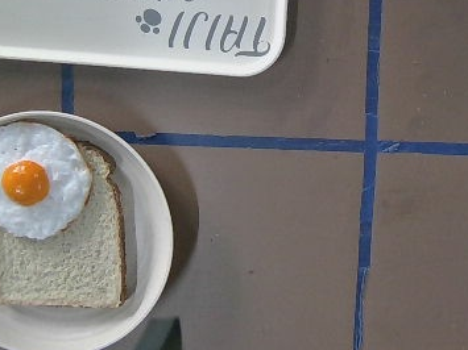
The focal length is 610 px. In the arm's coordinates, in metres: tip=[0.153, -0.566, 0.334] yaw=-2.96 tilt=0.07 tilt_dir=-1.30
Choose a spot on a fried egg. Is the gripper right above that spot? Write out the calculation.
Fried egg: pixel (30, 174)
Spot straight below the gripper: (338, 162)
Gap right in the picture ≈ -0.233 m
Gap up in the picture ≈ 0.000 m
Picture right, in the arm's axes = (cos(yaw), sin(yaw)) = (cos(-2.96), sin(-2.96)) = (-0.984, -0.181)
Picture up, in the arm's axes = (-sin(yaw), cos(yaw)) = (0.181, -0.984)
Move = gap right · picture right + gap up · picture up = -0.233 · (-0.984, -0.181) + 0.000 · (0.181, -0.984) = (0.229, 0.042) m
Goal = tip + move = (0.153, -0.566) + (0.229, 0.042) = (0.382, -0.524) m
Distance to move = √(0.229² + 0.042²) = 0.233 m
Lined up (within 0.02 m)? 0.233 ≥ 0.02, so no
